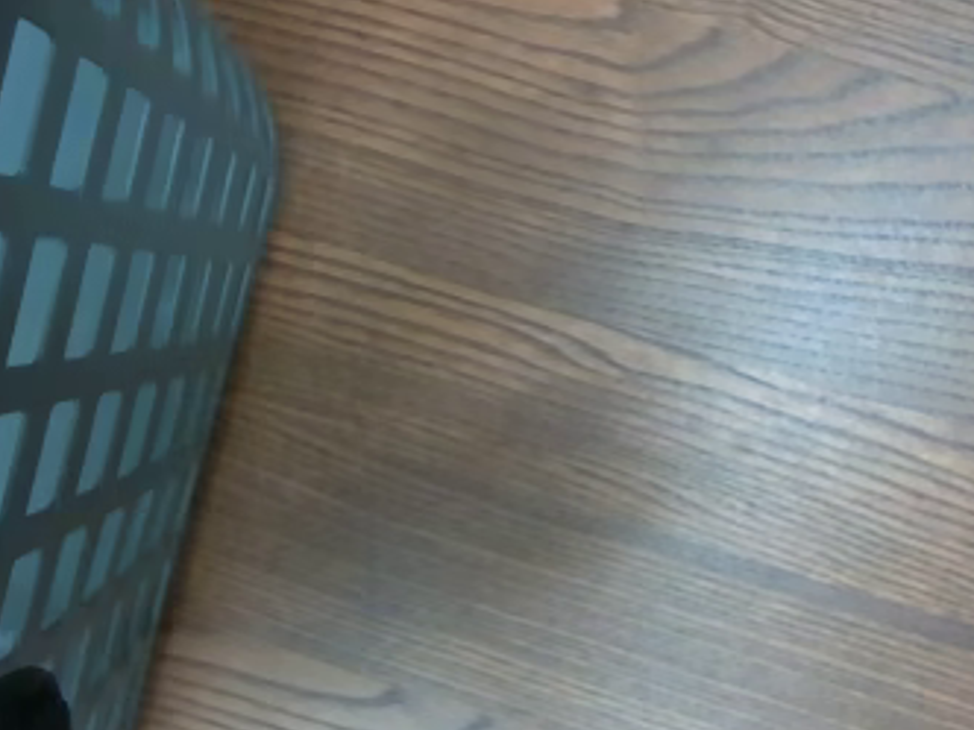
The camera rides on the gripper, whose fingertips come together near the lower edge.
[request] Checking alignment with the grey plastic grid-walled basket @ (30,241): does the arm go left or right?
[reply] left
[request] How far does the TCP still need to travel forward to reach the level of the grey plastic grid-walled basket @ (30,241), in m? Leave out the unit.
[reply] 0.102
